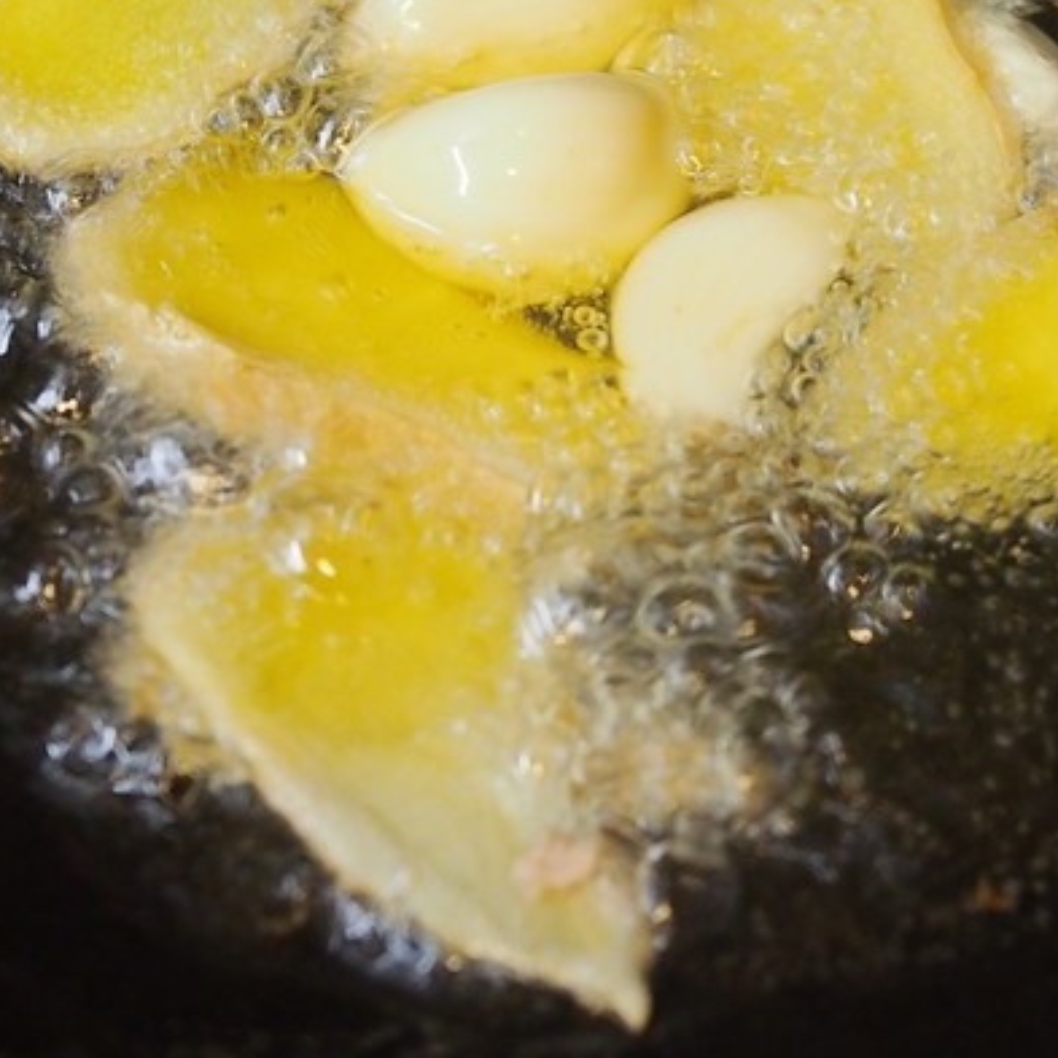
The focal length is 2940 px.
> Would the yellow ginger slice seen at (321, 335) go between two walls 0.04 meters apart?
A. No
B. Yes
B. Yes
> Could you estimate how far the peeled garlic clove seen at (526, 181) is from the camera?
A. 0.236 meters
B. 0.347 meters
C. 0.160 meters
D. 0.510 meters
A. 0.236 meters
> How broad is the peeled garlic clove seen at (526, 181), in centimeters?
1.8 centimeters
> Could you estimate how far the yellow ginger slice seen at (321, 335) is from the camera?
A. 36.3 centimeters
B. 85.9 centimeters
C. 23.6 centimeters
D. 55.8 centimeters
C. 23.6 centimeters
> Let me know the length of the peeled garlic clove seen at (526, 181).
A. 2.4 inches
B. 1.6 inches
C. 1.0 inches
C. 1.0 inches
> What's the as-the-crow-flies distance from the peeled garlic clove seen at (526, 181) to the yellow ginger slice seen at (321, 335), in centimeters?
2.0 centimeters
